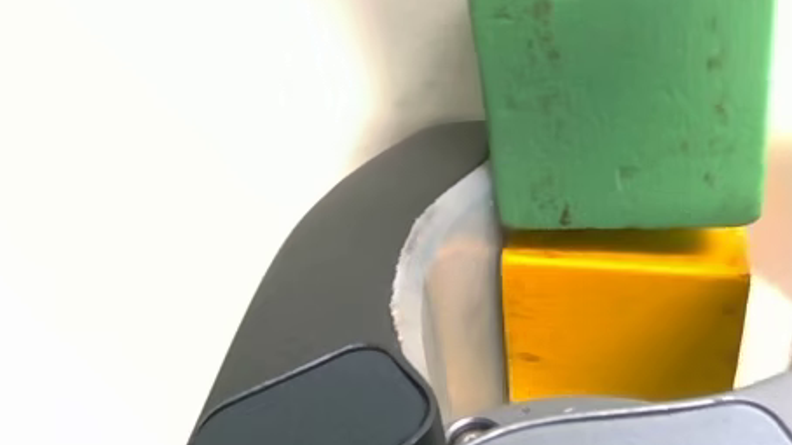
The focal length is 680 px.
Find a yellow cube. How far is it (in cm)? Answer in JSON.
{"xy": [627, 313], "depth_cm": 10.4}
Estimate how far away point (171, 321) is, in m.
0.196
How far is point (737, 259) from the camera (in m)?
0.100
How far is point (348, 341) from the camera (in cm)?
7.5
